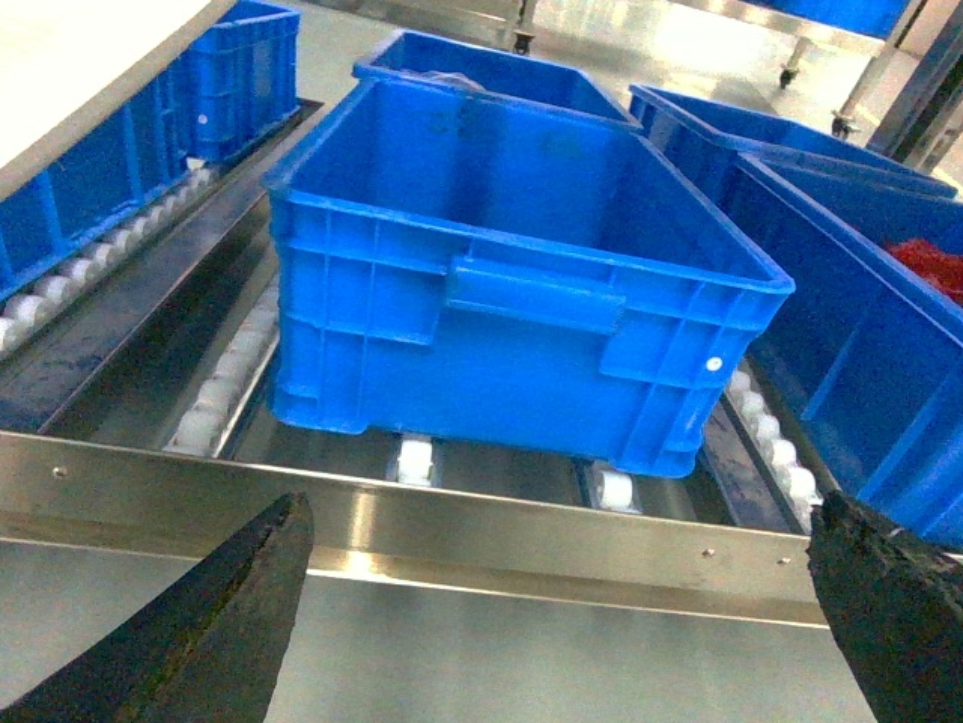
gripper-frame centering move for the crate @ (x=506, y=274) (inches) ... 0.2 to the left, then 2.0 down
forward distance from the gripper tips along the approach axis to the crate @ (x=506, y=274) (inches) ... 9.6
